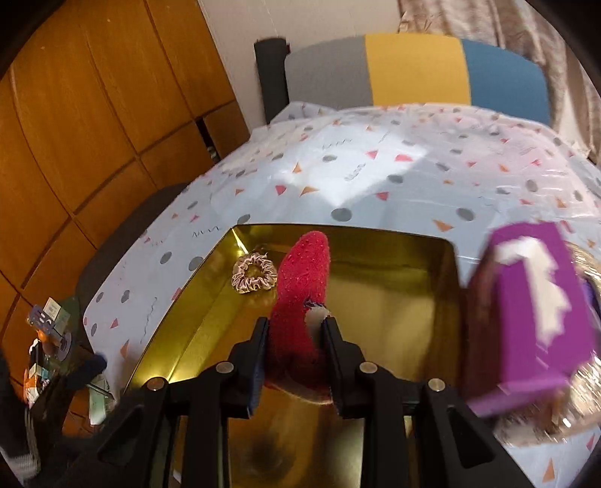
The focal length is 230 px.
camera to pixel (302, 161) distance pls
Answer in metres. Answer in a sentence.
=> Relative to the camera, pixel (302, 161) sits at a depth of 0.468 metres.
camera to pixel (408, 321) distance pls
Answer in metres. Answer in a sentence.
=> Relative to the camera, pixel (408, 321) sits at a depth of 0.207 metres.
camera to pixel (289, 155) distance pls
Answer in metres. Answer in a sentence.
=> Relative to the camera, pixel (289, 155) sits at a depth of 0.489 metres.
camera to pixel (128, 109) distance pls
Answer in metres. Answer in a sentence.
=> Relative to the camera, pixel (128, 109) sits at a depth of 0.645 metres.
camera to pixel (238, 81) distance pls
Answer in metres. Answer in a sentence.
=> Relative to the camera, pixel (238, 81) sits at a depth of 1.081 metres.
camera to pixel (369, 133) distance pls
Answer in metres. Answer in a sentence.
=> Relative to the camera, pixel (369, 133) sits at a depth of 0.461 metres.
